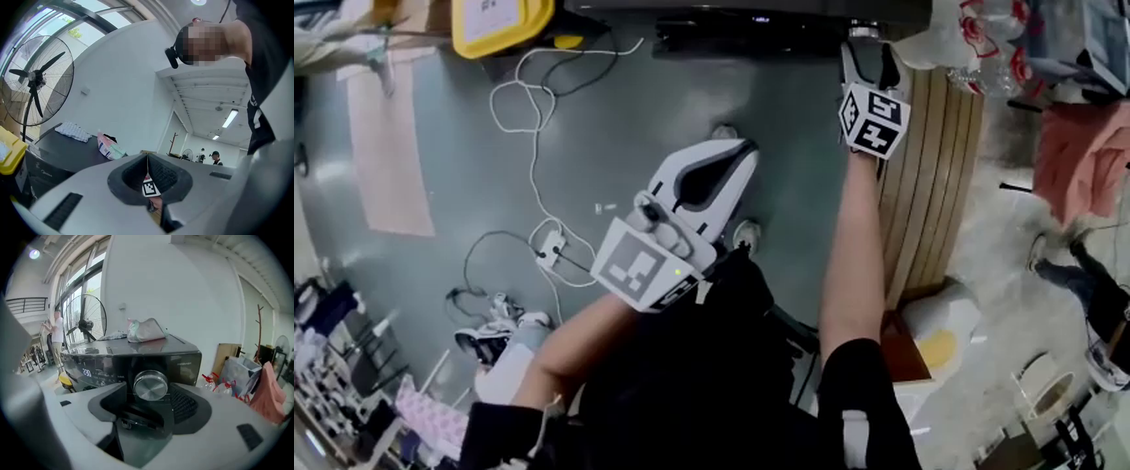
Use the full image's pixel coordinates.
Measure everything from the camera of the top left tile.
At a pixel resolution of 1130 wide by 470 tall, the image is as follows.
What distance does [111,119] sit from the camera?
120.8 cm

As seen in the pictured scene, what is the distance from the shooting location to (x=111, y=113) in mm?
1193

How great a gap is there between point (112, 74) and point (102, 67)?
23.3 centimetres

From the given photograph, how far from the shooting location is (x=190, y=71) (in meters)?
1.26

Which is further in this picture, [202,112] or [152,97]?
[202,112]

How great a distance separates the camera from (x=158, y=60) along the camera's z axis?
5.891 ft

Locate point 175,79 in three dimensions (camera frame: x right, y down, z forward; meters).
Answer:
(0.950, -1.286, 2.070)

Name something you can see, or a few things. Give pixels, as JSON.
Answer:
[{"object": "standing fan", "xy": [37, 78]}]

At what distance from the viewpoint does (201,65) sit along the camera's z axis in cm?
100.6

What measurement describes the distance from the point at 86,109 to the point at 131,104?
2.808 feet

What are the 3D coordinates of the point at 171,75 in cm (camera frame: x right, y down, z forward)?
(80.8, -136.3, 201.7)

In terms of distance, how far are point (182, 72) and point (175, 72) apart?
0.572ft

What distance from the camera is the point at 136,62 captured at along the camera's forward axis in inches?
52.98

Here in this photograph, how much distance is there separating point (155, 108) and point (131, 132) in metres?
0.97

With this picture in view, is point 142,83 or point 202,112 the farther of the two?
point 202,112

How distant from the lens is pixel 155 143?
7.281 feet

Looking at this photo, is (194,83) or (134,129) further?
(194,83)

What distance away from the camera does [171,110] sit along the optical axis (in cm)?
262.3
